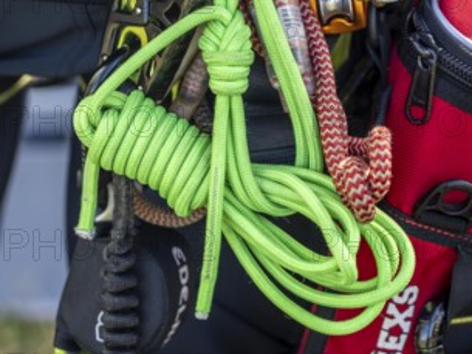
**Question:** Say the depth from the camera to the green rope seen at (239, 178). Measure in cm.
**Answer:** The distance between the lens and the green rope seen at (239, 178) is 80.8 cm.

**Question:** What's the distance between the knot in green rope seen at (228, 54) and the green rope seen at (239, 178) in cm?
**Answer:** The knot in green rope seen at (228, 54) and the green rope seen at (239, 178) sit about 5.6 cm from each other.

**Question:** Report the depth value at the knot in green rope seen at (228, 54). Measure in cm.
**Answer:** The distance between the lens and the knot in green rope seen at (228, 54) is 79.8 cm.

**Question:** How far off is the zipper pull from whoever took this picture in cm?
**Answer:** The zipper pull is at a depth of 85.0 cm.

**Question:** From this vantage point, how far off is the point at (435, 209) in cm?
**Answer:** From where the picture was taken, the point at (435, 209) is about 86.1 cm away.

